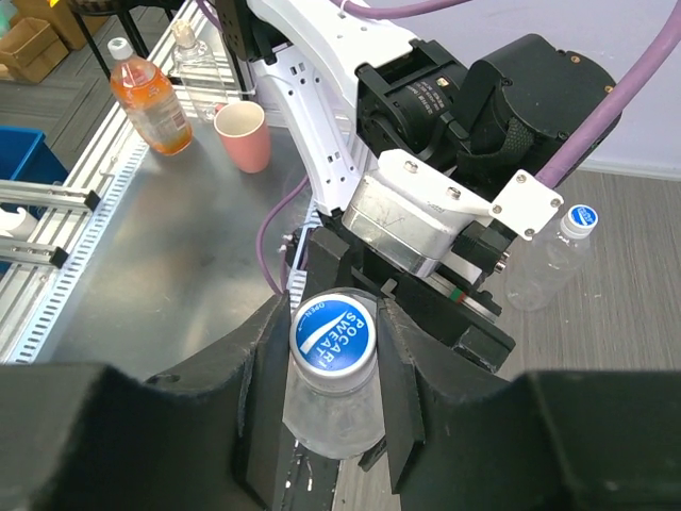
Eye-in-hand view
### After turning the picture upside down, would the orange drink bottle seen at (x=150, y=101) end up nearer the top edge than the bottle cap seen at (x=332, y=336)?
No.

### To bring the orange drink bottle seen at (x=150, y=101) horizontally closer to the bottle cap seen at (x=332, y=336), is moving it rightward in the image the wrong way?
No.

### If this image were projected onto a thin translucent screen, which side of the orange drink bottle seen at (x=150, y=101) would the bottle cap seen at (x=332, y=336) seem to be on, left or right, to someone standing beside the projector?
Right.

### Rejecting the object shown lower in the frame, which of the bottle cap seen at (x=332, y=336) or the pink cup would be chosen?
The pink cup.

